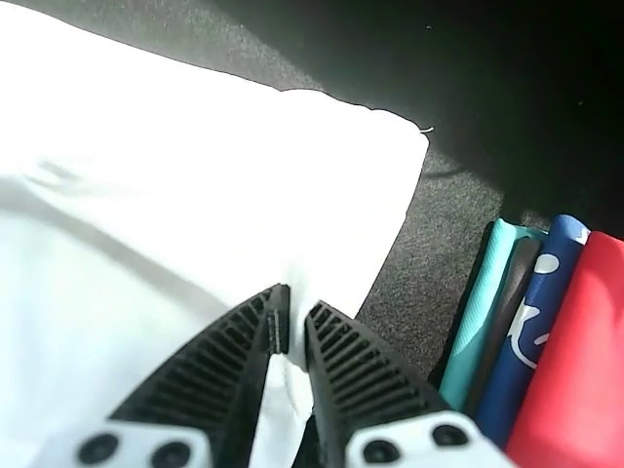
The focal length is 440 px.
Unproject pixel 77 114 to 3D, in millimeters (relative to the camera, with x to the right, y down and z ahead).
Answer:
(-93, -45, 180)

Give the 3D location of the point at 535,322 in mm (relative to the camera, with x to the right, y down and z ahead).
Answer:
(99, 41, 193)

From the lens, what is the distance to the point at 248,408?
96 mm

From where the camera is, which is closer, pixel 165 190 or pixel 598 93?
pixel 165 190

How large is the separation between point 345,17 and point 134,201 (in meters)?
0.130

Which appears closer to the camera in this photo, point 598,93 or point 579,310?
point 579,310

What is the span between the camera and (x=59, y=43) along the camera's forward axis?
0.184 meters

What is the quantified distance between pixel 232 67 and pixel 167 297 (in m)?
0.107

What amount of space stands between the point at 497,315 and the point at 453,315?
2.5cm

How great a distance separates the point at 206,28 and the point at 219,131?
53mm

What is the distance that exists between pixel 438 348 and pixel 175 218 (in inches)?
5.88

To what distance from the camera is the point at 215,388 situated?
91mm

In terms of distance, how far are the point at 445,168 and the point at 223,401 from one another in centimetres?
17.5

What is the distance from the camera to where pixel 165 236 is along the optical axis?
0.181 m

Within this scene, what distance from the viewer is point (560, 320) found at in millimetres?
180

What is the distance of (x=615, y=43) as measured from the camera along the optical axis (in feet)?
0.759

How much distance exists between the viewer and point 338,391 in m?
0.093

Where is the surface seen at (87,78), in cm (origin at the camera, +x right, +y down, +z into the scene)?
(-8.9, -6.0, 18.1)

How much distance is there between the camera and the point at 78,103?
18.0 cm

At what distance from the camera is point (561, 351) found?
0.171m
